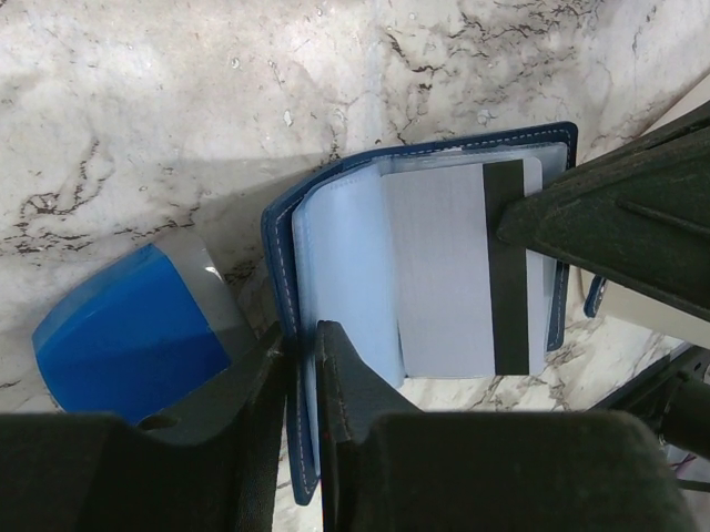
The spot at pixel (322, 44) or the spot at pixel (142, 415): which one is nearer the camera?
the spot at pixel (142, 415)
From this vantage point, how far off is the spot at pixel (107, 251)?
roughly 0.132 m
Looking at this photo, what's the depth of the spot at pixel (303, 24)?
roughly 0.152 m
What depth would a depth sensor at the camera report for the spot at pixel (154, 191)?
roughly 0.136 m
